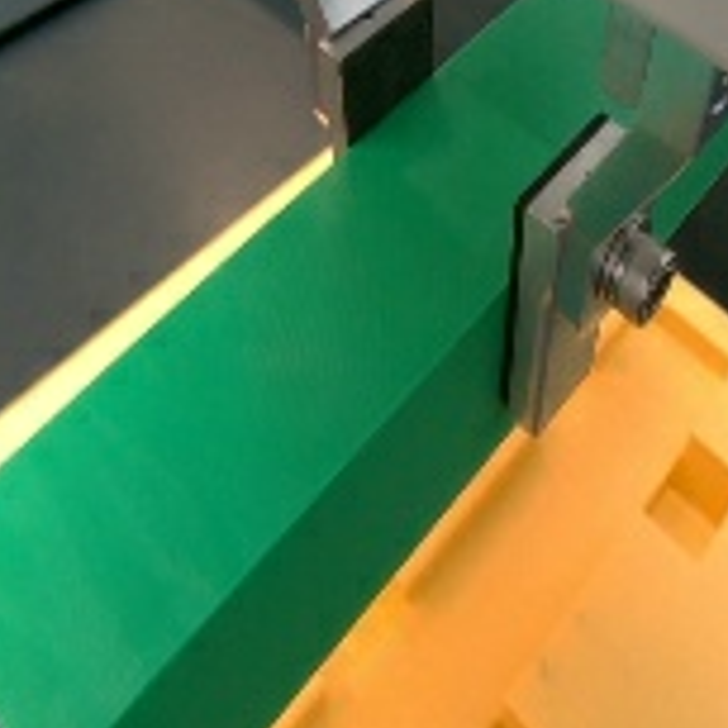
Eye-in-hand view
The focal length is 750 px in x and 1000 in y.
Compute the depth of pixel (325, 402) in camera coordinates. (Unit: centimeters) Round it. 11 cm
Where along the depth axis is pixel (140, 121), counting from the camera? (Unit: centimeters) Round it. 43 cm
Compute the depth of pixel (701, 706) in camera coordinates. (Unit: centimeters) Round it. 20 cm
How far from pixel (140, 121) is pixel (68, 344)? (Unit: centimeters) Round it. 12 cm
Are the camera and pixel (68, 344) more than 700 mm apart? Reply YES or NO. NO
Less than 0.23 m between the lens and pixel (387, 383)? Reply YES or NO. YES
